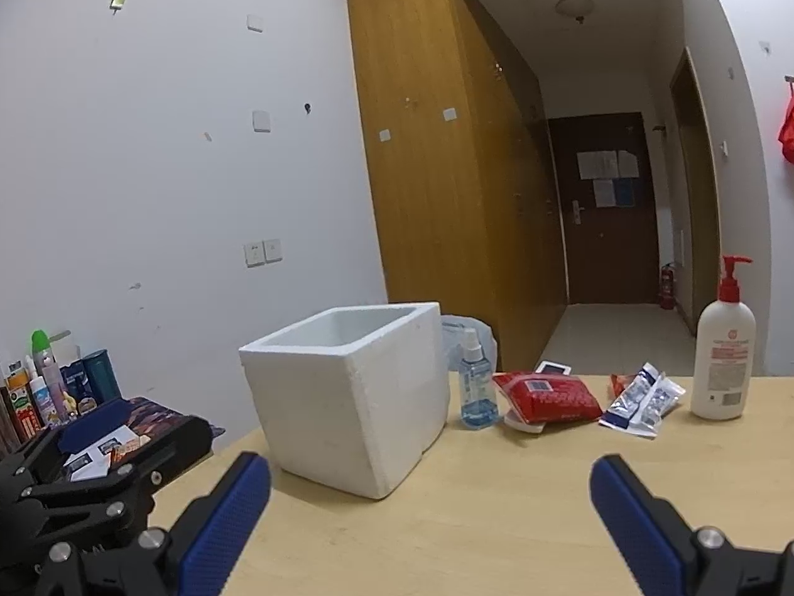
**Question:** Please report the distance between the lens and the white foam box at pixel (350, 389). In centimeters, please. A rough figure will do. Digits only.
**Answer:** 33

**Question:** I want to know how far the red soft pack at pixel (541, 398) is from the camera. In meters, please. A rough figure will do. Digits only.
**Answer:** 0.42

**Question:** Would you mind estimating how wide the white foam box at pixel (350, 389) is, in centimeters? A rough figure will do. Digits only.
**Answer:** 23

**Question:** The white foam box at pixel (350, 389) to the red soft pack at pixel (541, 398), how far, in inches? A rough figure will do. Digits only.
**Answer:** 9

